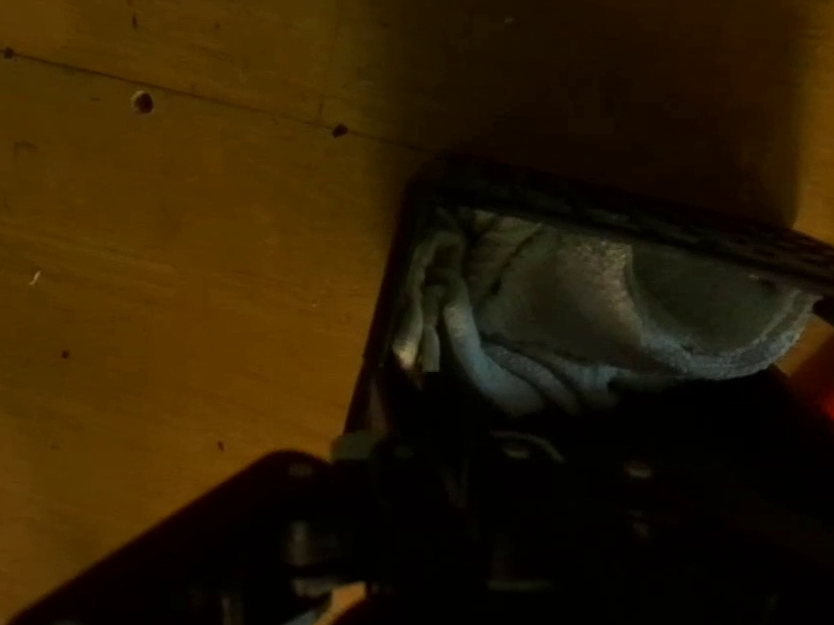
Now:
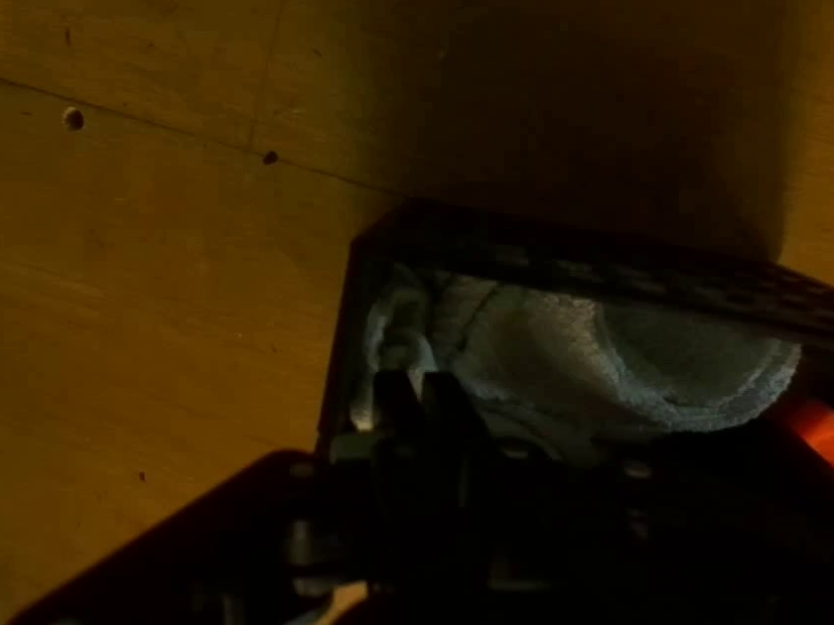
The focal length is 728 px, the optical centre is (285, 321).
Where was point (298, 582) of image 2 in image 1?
on the gripper
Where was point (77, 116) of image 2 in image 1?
[146, 99]
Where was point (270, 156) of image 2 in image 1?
[339, 129]
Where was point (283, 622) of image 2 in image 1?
on the gripper
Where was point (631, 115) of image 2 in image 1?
[702, 70]
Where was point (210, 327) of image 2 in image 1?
[284, 299]
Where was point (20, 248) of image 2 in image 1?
[93, 231]
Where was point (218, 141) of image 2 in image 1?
[287, 116]
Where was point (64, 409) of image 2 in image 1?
[141, 384]
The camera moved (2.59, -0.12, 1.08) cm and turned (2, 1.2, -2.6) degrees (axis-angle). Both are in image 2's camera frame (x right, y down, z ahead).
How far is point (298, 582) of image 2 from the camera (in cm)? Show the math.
In image 1: it moves with the camera, so can't triangulate
Estimated depth ≈ 12.0 cm
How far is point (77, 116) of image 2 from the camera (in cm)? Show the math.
In image 1: (146, 99)
Lens distortion: small
With the camera's turn undone = (146, 99) rotated by (-2, -1.2, 2.6) degrees = (141, 119)
Shift in x = 141 − 77 = 64 px
Pixels from centre = 141 − 285 = -144 px
Depth = (focal length × move right − pixels from centre × move ahead) / shift = (728 × 2.59 − (-144) × 1.08) / 64 = (1885.52 − (-155.52)) / 64 = 2041.04 / 64 = 31.9 cm
